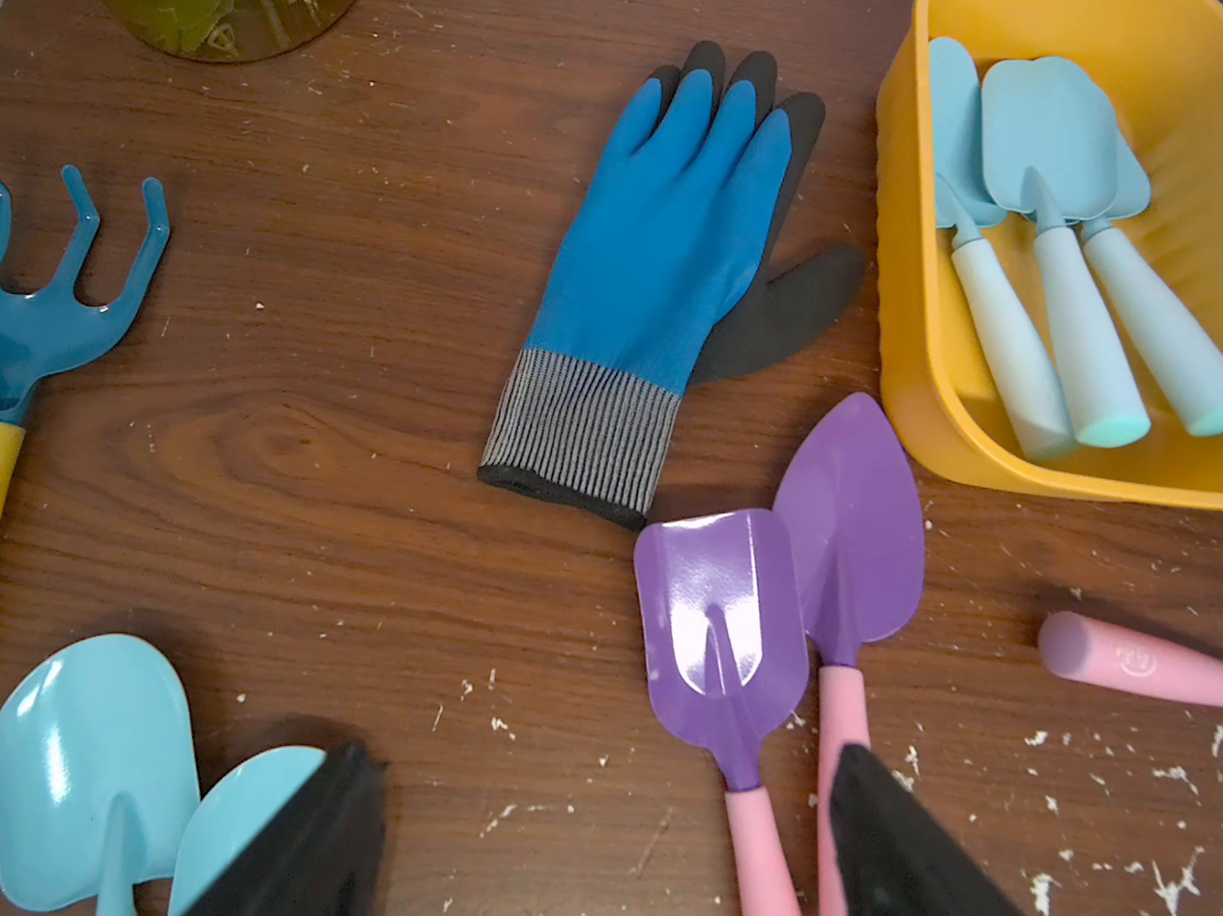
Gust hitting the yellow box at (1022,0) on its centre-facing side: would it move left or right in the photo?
right
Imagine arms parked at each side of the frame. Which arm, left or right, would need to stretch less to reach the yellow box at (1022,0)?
right
